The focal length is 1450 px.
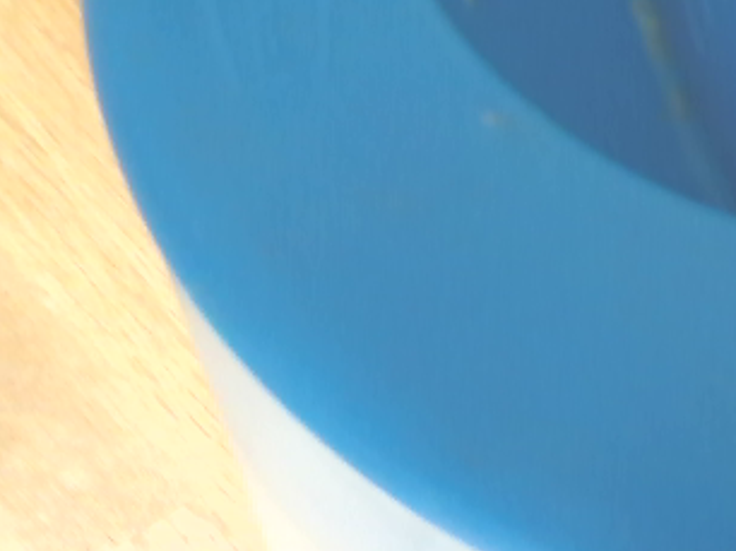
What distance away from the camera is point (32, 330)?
0.39 metres

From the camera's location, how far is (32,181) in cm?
37.4

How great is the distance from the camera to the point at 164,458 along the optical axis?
1.351 feet

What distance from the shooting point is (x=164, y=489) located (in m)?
0.42

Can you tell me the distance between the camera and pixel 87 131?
371 millimetres

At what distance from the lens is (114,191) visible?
0.38m

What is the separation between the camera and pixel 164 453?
41.1cm
